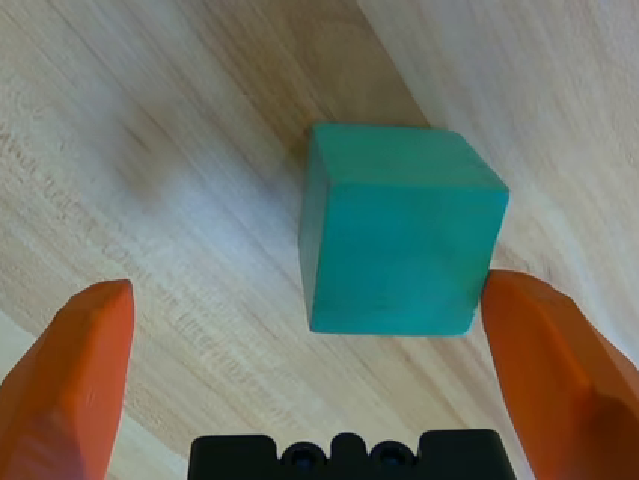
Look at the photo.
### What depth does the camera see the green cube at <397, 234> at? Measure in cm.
Around 13.7 cm

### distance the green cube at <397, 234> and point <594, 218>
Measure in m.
Around 0.082 m

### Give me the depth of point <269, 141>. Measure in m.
Around 0.163 m

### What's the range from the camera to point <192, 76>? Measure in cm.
Around 15.2 cm

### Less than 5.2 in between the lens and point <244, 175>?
No

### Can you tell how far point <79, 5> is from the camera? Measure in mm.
Around 140 mm

